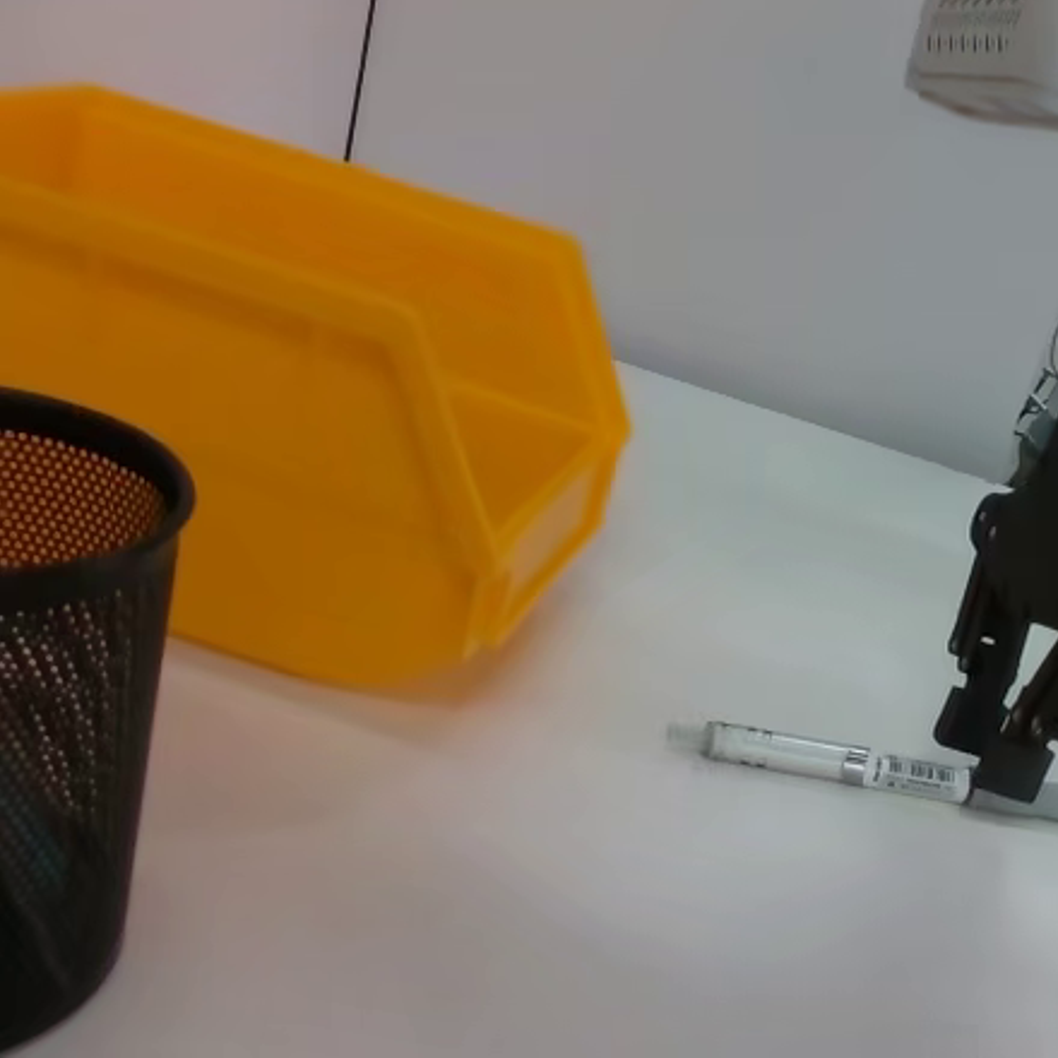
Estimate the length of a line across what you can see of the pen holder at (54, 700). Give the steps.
Real size ≈ 11.6 cm
Edges: (94, 412), (94, 991)
Size in pixels = 991 - 412 = 579 px
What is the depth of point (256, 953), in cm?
31.6
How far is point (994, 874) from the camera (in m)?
0.420
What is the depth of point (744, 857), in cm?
39.5
